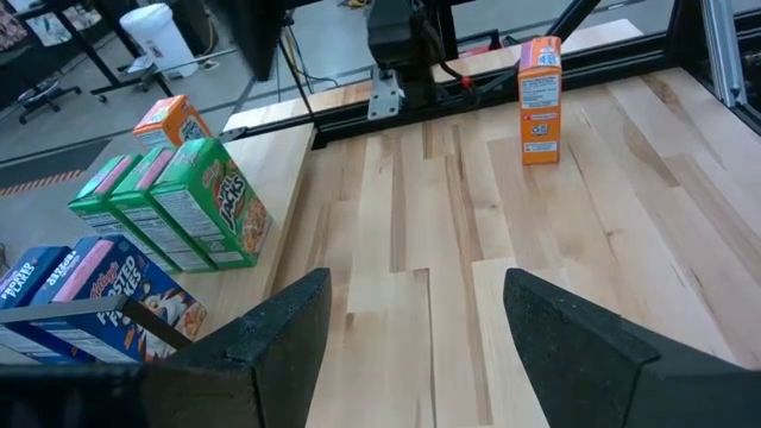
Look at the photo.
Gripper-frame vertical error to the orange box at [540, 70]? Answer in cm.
Up by 6.3 centimetres.

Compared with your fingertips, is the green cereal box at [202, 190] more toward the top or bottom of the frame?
Top.

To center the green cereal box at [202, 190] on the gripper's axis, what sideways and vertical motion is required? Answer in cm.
Left by 17.7 centimetres; down by 4.1 centimetres.

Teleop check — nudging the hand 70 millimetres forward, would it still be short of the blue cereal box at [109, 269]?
Yes.

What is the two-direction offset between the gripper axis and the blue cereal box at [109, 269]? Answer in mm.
Left by 220 millimetres; down by 81 millimetres.

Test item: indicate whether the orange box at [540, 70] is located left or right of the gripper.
Right.

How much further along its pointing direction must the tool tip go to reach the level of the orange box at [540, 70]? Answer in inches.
About 12.6 inches.

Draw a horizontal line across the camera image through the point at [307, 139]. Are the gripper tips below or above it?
Below.

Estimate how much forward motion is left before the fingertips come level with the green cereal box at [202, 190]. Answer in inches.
About 9.5 inches.

